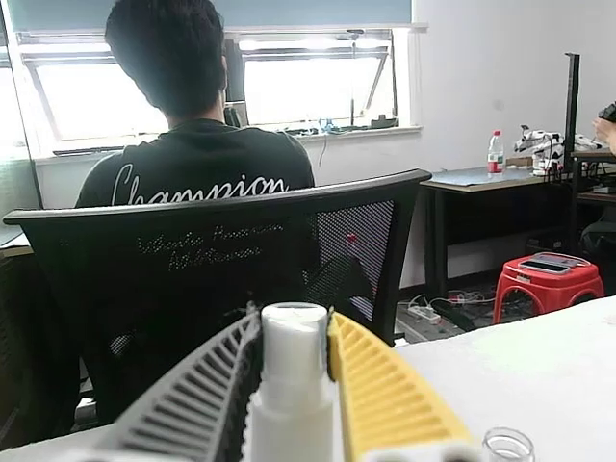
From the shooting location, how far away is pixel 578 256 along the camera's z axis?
1556mm

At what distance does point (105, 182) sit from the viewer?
27.24 inches

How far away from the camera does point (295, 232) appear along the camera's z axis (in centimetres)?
49.2

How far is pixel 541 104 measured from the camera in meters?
2.172

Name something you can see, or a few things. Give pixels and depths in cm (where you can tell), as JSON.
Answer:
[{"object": "black mesh-backed office chair", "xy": [193, 290]}, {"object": "clear plastic drink bottle", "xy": [496, 155]}, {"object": "plain white wall", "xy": [491, 67], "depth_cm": 207.5}, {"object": "dark desk", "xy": [472, 179], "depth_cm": 177.2}, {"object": "red plastic stool", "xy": [548, 277], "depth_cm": 133.6}]

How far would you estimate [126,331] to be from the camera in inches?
20.73

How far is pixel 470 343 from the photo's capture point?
460 mm

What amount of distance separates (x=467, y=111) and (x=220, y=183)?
5.649 ft

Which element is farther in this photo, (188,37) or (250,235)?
(188,37)

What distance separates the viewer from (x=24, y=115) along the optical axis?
1.638m

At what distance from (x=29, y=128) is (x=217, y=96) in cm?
128.3

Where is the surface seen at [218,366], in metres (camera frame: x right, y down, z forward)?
(-0.020, 0.030, 0.098)

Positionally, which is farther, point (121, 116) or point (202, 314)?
point (121, 116)

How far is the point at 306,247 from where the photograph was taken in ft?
1.693

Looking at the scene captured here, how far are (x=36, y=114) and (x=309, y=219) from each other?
65.39 inches

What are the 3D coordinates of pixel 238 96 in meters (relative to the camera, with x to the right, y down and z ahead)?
(-0.293, -0.567, 1.810)

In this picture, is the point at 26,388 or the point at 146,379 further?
the point at 26,388

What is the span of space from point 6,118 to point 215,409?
6.024ft
